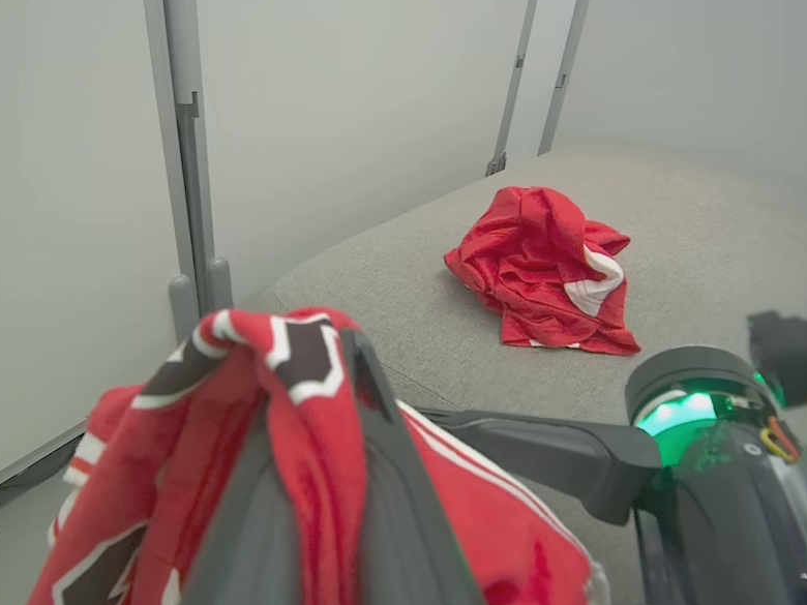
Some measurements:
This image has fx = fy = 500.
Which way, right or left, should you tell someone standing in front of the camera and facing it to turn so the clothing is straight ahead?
Left
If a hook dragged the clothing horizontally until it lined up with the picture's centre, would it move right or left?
Left
